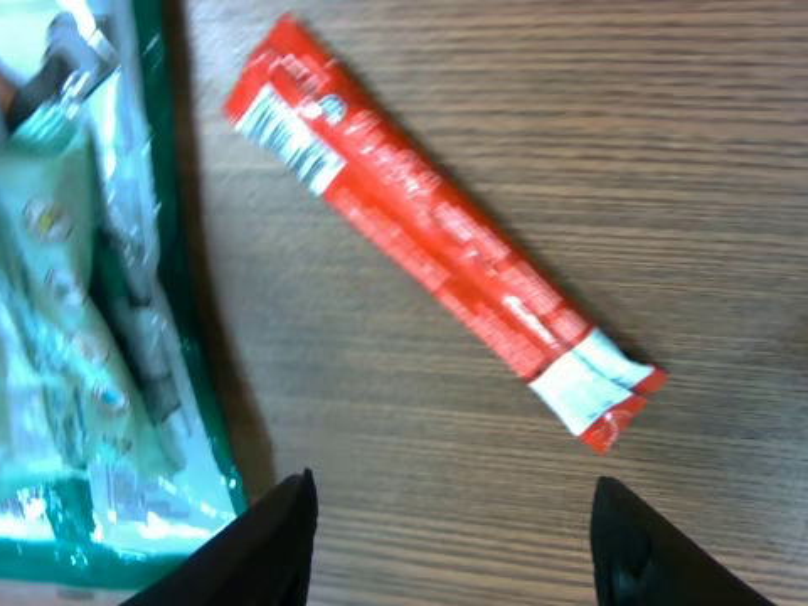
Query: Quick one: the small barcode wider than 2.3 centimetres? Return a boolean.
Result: false
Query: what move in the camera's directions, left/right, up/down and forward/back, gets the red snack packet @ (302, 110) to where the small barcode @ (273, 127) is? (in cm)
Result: left by 0.9 centimetres; down by 0.3 centimetres; forward by 0.4 centimetres
